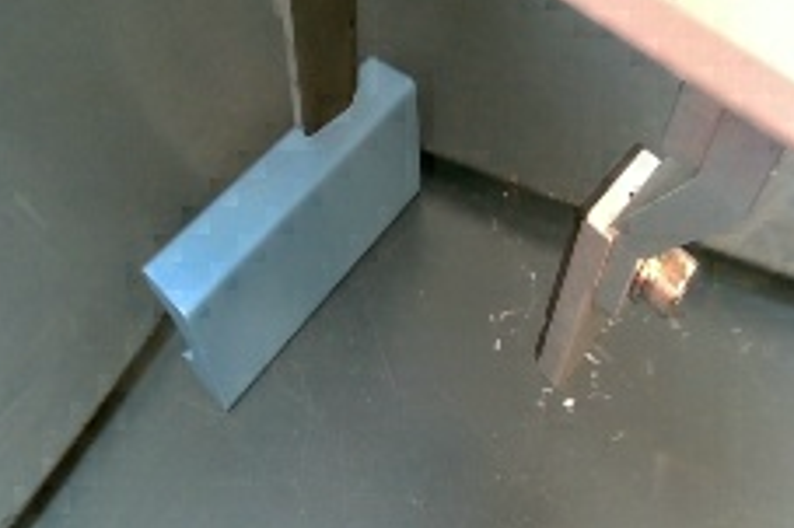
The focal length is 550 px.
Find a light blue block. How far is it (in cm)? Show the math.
Location: (243, 277)
Endpoints: (186, 338), (413, 110)
Size in pixels = sqrt((413 - 186)**2 + (338 - 110)**2) = 322 px
Real size ~ 10.0 cm
Depth = focal length * real size / size in pixels = 550 * 10.0 / 322 = 17.1 cm
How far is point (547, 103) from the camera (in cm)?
19.9
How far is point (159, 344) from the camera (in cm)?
19.4
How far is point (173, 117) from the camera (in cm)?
20.0
